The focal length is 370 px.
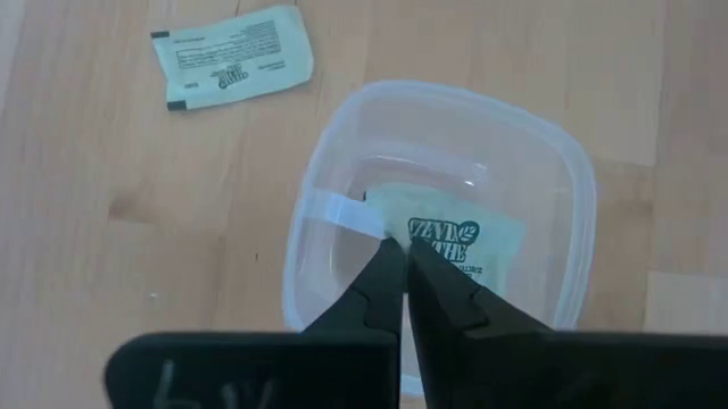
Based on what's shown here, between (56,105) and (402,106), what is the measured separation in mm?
140

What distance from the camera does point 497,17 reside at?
167 mm

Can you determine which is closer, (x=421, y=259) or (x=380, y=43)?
(x=421, y=259)

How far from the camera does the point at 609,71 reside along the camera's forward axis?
0.171 m

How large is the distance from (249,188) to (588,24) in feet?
0.565

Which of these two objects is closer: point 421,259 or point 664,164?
point 421,259

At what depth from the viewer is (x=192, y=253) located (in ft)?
0.482

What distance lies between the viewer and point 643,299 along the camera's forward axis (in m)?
0.164

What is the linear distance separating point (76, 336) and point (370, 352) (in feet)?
0.520

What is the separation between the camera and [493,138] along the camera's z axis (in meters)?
0.162

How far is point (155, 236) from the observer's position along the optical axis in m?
0.146

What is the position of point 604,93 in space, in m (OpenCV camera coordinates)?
(0.112, -0.052, 0.170)

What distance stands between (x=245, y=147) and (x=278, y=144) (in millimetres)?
13

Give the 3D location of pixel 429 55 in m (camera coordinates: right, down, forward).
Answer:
(0.029, -0.066, 0.163)

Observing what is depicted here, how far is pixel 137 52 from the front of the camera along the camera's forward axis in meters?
0.151

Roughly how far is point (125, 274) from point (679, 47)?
0.877ft

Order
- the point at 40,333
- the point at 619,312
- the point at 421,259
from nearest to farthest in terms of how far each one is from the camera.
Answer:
the point at 421,259 → the point at 40,333 → the point at 619,312

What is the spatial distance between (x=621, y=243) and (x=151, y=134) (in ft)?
0.683

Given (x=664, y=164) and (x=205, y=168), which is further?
(x=664, y=164)

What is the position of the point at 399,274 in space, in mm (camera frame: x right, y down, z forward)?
(8, 15, 81)

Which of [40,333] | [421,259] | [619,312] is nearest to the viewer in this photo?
[421,259]

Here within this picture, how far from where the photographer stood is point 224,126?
0.152 metres

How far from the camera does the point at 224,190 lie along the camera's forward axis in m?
0.150
